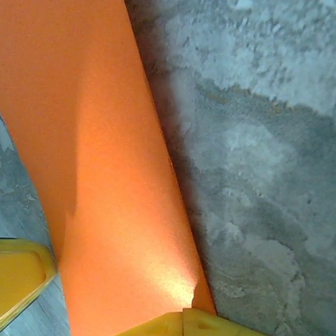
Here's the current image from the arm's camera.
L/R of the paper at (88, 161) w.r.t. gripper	left
